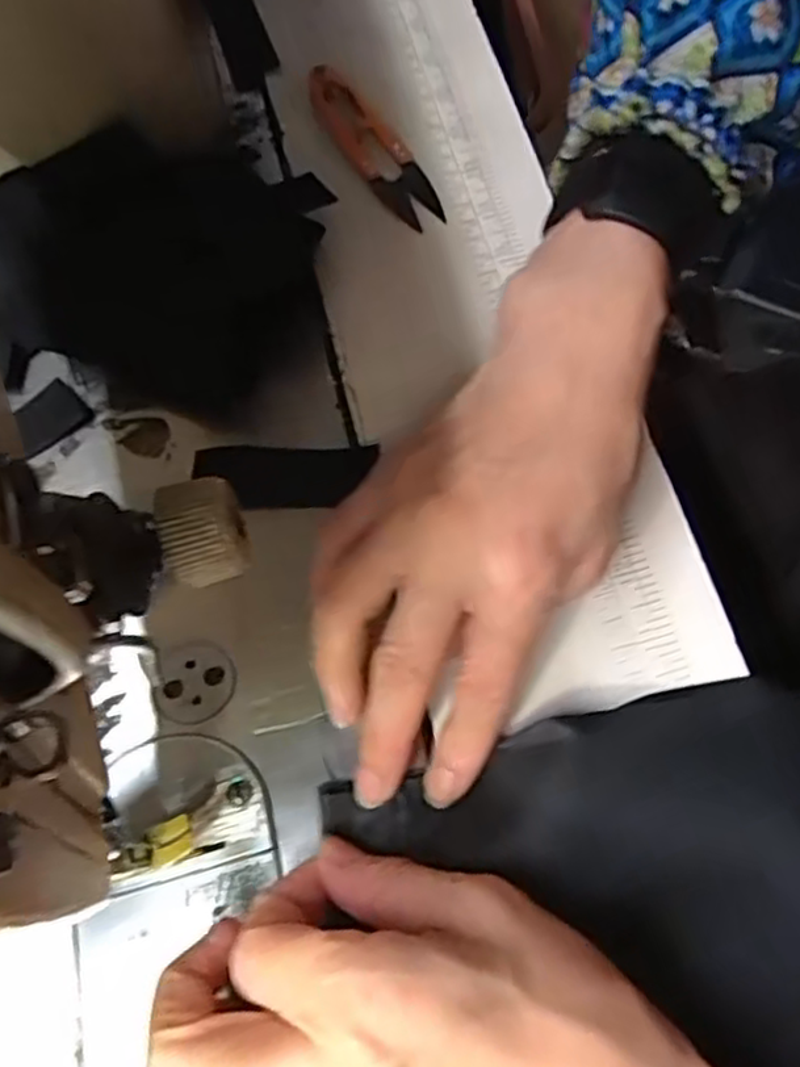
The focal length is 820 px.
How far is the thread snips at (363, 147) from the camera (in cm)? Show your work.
Edges: (318, 65), (444, 223)
Real span ≈ 9.2 cm
Span in the image = √((444 - 318)² + (223 - 65)²) = 202 px
Depth = focal length × real span / span in the image = 820 × 9.2 / 202 = 37.3 cm
